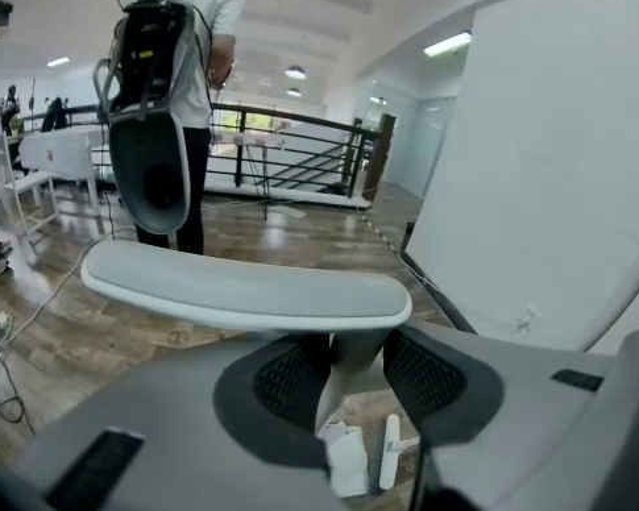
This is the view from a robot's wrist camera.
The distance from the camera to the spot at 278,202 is 2.261 m.
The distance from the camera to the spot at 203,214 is 1.744 m.
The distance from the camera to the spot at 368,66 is 2.157 m.
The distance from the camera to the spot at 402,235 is 2.041 m.
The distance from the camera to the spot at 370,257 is 1.584 m.
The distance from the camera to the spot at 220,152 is 2.109 m.
